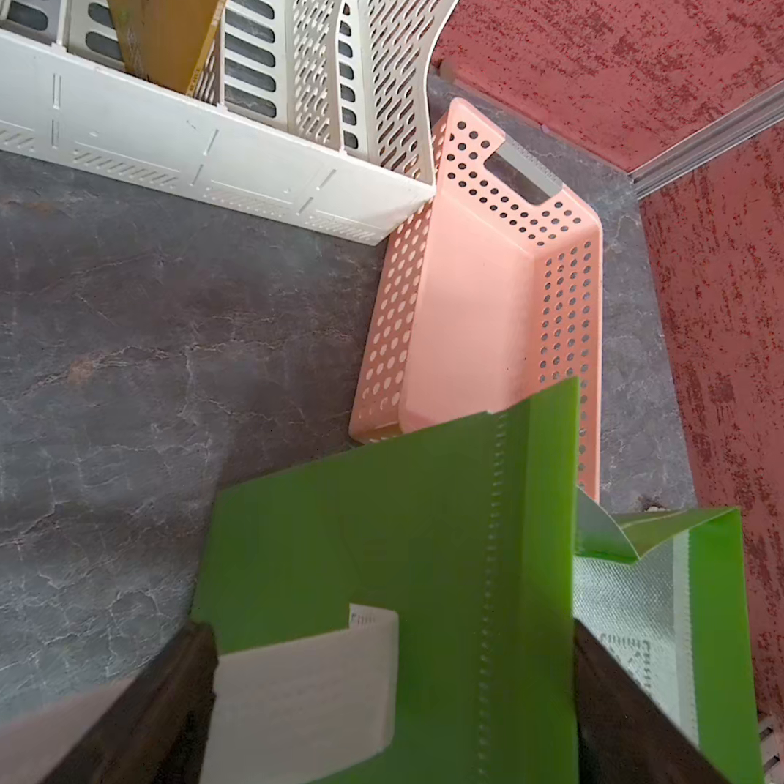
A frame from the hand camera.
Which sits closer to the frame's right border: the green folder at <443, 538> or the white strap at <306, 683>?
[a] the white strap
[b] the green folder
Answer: b
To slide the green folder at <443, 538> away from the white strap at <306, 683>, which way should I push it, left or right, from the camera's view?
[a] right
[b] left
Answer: a
